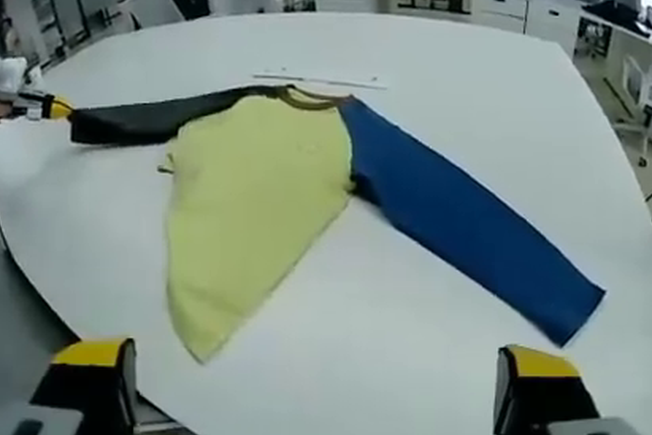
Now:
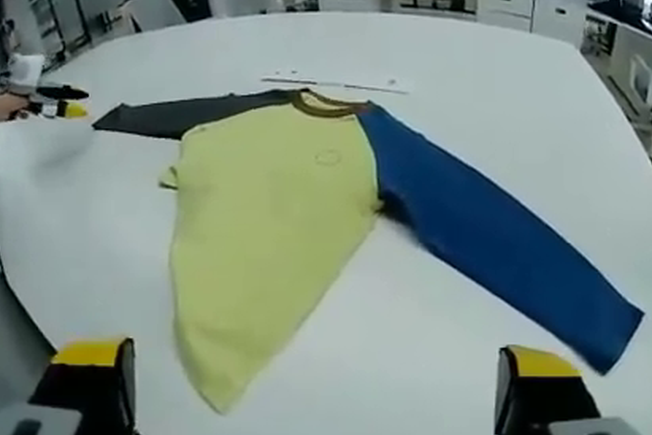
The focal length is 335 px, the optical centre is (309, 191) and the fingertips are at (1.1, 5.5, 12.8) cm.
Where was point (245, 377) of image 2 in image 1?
[227, 330]
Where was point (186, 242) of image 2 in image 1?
[179, 216]
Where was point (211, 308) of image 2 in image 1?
[199, 272]
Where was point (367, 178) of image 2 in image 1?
[342, 164]
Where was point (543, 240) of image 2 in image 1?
[506, 222]
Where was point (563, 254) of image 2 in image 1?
[526, 235]
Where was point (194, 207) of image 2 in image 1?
[187, 187]
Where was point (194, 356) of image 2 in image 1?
[183, 313]
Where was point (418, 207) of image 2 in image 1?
[388, 190]
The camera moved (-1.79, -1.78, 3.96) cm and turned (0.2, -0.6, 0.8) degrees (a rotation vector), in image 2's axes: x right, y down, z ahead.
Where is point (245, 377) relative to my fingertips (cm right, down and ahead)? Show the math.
Same point in image 1: (227, 330)
Lens distortion: too large to triangulate
Depth by eye ≈ 22.3 cm
Right of the camera ≈ -4.9 cm
Down from the camera ≈ 14.1 cm
From the fingertips = (right, down, depth) - fingertips = (-4.9, 14.1, 22.3) - (1.1, 5.5, 12.8) = (-6.0, 8.6, 9.5) cm
Between the fingers? no
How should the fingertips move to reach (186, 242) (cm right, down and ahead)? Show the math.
Same point in image 1: (179, 216)
Lens distortion: small
With the camera's turn undone = (179, 216) rotated by (-0.2, 0.6, -0.8) degrees = (183, 219)
Parallax in y = 219 - 242 = -23 px
Pixels from centre = 219 - 191 = 28 px
Depth = (focal length × move down - pixels from centre × move ahead) / parallax = (335 × (-1.78) - 28 × 3.96) / (-23) = (-596.3 - 110.88) / (-23) = -707.18 / (-23) = 30.7 cm
Right of the camera ≈ -12.0 cm
Down from the camera ≈ 4.9 cm
From the fingertips = (right, down, depth) - fingertips = (-12.0, 4.9, 30.7) - (1.1, 5.5, 12.8) = (-13.1, -0.6, 17.9) cm
Between the fingers? no
